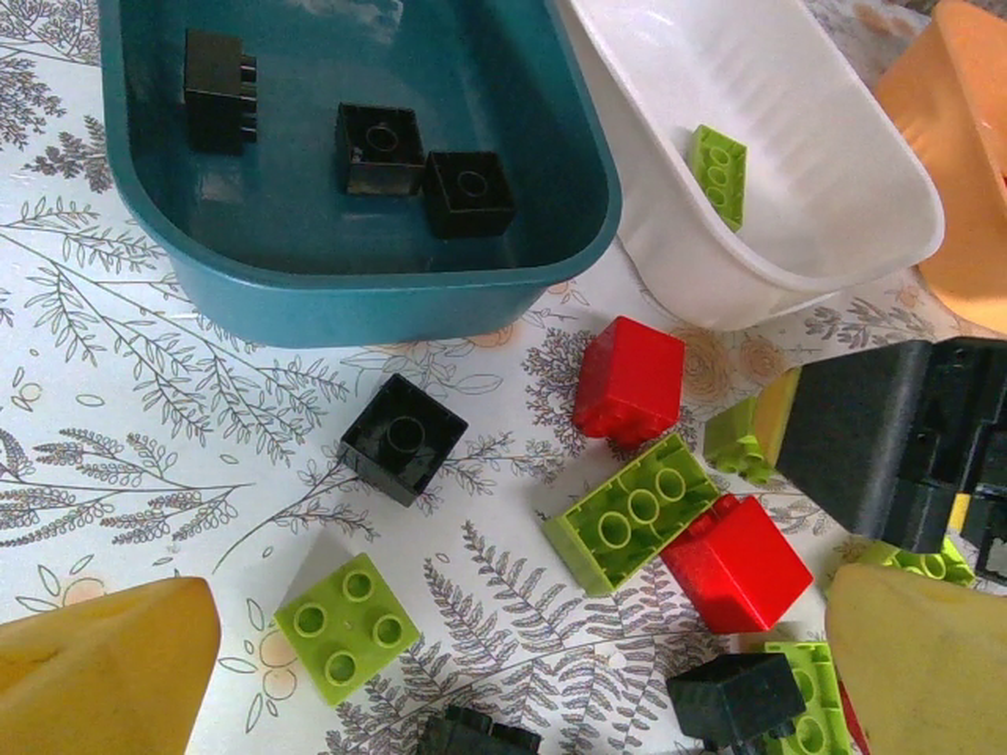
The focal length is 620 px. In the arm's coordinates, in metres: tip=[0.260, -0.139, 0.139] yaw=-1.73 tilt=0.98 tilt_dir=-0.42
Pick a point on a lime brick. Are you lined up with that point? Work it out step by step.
Lime brick: at (348, 625)
Going straight down, the gripper lands at: (393, 647)
Gap right in the image ≈ -0.013 m
Gap up in the image ≈ 0.006 m
Image right, in the arm's axes = (cos(yaw), sin(yaw)) = (cos(-1.73), sin(-1.73)) = (-0.159, -0.987)
Image up, in the arm's axes = (-sin(yaw), cos(yaw)) = (0.987, -0.159)
Move = gap right * image right + gap up * image up = -0.013 * (-0.159, -0.987) + 0.006 * (0.987, -0.159) = (0.008, 0.012) m
Goal = tip + move = (0.260, -0.139) + (0.008, 0.012) = (0.268, -0.127) m
Distance to move = sqrt(0.008^2 + 0.012^2) = 0.014 m
Lined up (within 0.02 m)? 0.014 < 0.02, so yes
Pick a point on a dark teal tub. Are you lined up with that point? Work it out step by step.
Dark teal tub: at (288, 260)
Going straight down, the gripper lands at: (393, 647)
Gap right in the image ≈ -0.050 m
Gap up in the image ≈ 0.139 m
Image right, in the arm's axes = (cos(yaw), sin(yaw)) = (cos(-1.73), sin(-1.73)) = (-0.159, -0.987)
Image up, in the arm's axes = (-sin(yaw), cos(yaw)) = (0.987, -0.159)
Move = gap right * image right + gap up * image up = -0.050 * (-0.159, -0.987) + 0.139 * (0.987, -0.159) = (0.145, 0.027) m
Goal = tip + move = (0.260, -0.139) + (0.145, 0.027) = (0.405, -0.112) m
Distance to move = sqrt(0.145^2 + 0.027^2) = 0.147 m
Lined up (within 0.02 m)? 0.147 >= 0.02, so no
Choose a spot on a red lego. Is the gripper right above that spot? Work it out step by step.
Red lego: at (732, 562)
Going straight down, the gripper lands at: (393, 647)
Gap right in the image ≈ 0.118 m
Gap up in the image ≈ 0.029 m
Image right, in the arm's axes = (cos(yaw), sin(yaw)) = (cos(-1.73), sin(-1.73)) = (-0.159, -0.987)
Image up, in the arm's axes = (-sin(yaw), cos(yaw)) = (0.987, -0.159)
Move = gap right * image right + gap up * image up = 0.118 * (-0.159, -0.987) + 0.029 * (0.987, -0.159) = (0.010, -0.121) m
Goal = tip + move = (0.260, -0.139) + (0.010, -0.121) = (0.270, -0.260) m
Distance to move = sqrt(0.010^2 + (-0.121)^2) = 0.121 m
Lined up (within 0.02 m)? 0.121 >= 0.02, so no
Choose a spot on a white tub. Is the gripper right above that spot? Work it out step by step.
White tub: at (844, 213)
Going straight down, the gripper lands at: (393, 647)
Gap right in the image ≈ 0.235 m
Gap up in the image ≈ 0.228 m
Image right, in the arm's axes = (cos(yaw), sin(yaw)) = (cos(-1.73), sin(-1.73)) = (-0.159, -0.987)
Image up, in the arm's axes = (-sin(yaw), cos(yaw)) = (0.987, -0.159)
Move = gap right * image right + gap up * image up = 0.235 * (-0.159, -0.987) + 0.228 * (0.987, -0.159) = (0.188, -0.268) m
Goal = tip + move = (0.260, -0.139) + (0.188, -0.268) = (0.448, -0.407) m
Distance to move = sqrt(0.188^2 + (-0.268)^2) = 0.327 m
Lined up (within 0.02 m)? 0.327 >= 0.02, so no
